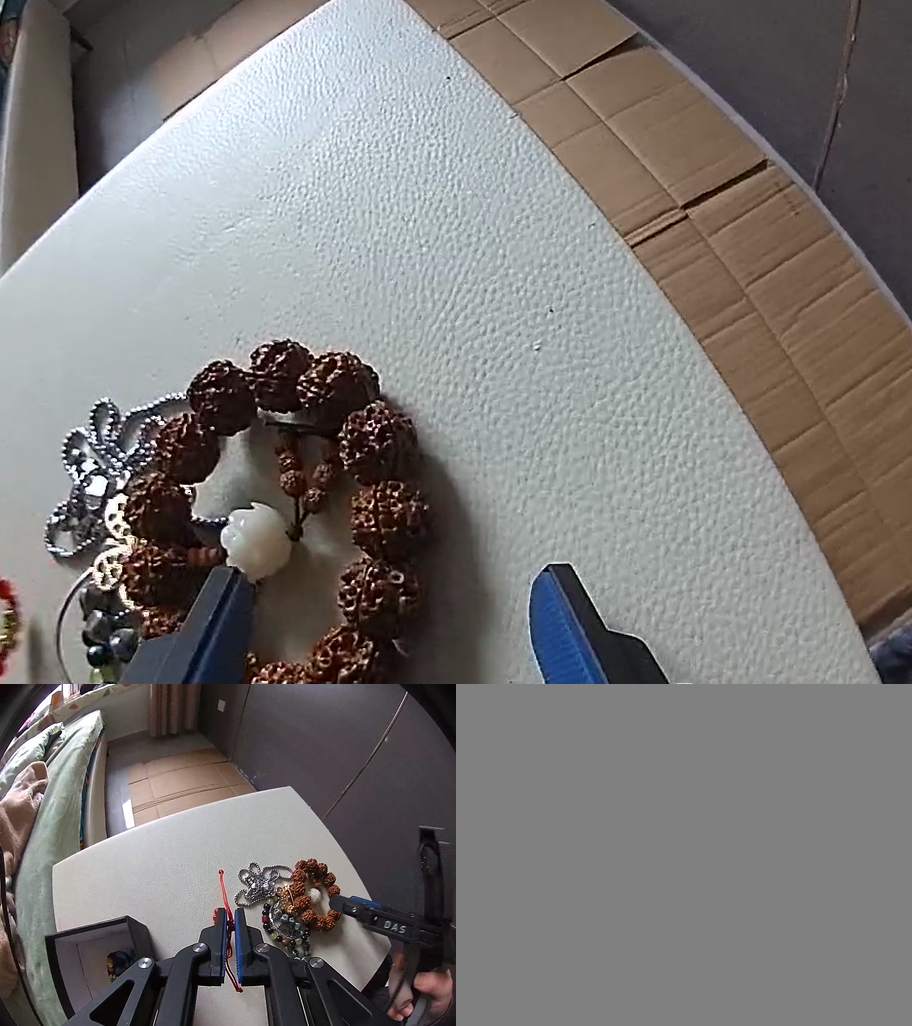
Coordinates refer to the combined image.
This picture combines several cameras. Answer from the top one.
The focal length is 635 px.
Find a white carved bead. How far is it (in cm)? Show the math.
Position in the image: (256, 541)
Edges: (246, 507), (271, 576)
Span in the image = sqrt((271 - 246)**2 + (576 - 507)**2) = 73 px
True span ~ 1.8 cm
Depth = focal length * true span / span in the image = 635 * 1.8 / 73 = 15.7 cm
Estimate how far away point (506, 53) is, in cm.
74.2
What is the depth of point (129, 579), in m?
0.149
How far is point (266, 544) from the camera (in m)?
0.149
